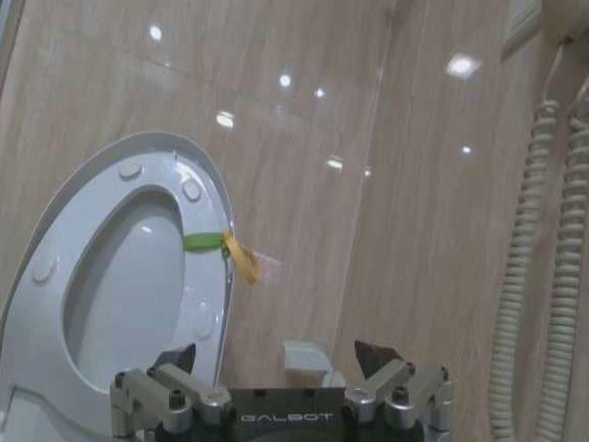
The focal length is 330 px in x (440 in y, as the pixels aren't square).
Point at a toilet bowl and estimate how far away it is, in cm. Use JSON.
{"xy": [110, 292], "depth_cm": 65.3}
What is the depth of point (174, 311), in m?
0.657
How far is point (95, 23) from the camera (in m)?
0.953
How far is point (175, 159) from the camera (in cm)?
69.9
